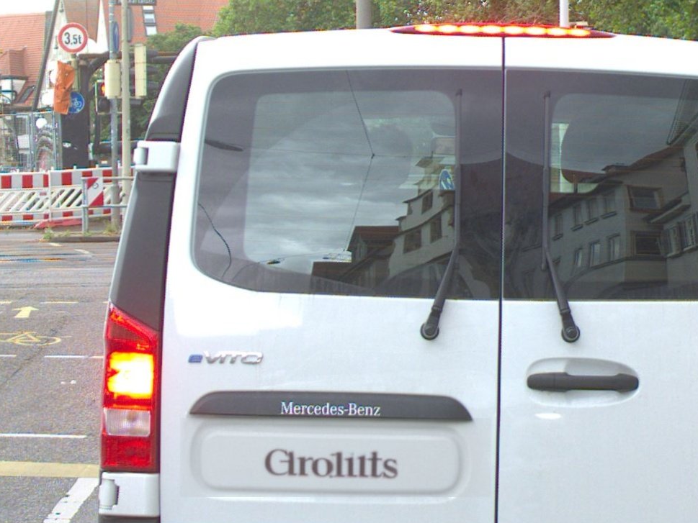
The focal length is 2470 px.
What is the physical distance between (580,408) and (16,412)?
9.59 m

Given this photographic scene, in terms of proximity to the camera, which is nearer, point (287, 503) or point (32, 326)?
point (287, 503)

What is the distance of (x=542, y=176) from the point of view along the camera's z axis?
544 centimetres

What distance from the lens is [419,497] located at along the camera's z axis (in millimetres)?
5431

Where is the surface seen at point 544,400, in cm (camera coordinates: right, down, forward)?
(43, 30, 539)

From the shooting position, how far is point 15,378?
16.5 m

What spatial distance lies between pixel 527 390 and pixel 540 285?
0.91 feet

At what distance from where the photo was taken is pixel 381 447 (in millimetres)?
5472

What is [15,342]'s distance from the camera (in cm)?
1933

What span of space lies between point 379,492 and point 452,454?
180 millimetres

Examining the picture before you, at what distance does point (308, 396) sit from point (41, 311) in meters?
17.5

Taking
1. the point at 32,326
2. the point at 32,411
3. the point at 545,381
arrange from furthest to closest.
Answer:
the point at 32,326, the point at 32,411, the point at 545,381

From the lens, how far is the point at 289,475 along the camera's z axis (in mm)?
5444

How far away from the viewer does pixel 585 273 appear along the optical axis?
17.9 feet

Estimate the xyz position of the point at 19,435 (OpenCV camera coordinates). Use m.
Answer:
(-1.80, 0.94, 13.55)

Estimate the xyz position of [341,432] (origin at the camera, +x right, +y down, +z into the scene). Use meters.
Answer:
(-0.02, 0.37, 5.43)

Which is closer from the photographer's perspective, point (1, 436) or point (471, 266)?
point (471, 266)

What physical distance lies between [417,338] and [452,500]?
365mm

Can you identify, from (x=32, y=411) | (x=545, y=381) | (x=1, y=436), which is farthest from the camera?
(x=32, y=411)

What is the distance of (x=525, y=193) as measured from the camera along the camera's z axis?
5430 mm

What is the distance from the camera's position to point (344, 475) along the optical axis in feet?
17.8

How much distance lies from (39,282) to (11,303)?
3.92 metres
